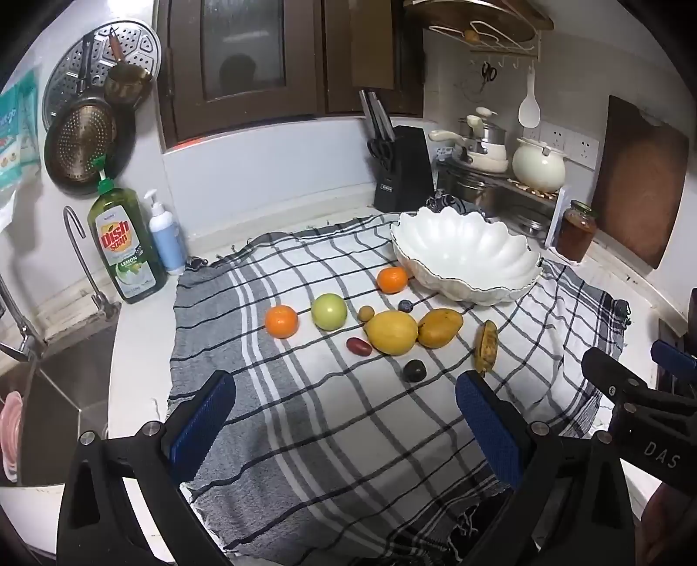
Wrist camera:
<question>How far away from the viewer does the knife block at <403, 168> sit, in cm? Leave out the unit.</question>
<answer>58.9</answer>
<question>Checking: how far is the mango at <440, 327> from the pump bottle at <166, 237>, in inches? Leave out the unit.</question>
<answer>20.2</answer>
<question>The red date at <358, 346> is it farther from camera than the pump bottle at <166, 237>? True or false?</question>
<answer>False</answer>
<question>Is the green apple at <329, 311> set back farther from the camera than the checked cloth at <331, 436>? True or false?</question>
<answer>True</answer>
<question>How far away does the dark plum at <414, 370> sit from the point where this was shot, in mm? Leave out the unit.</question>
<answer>288</answer>
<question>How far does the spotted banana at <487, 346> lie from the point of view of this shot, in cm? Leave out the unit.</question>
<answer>30.0</answer>
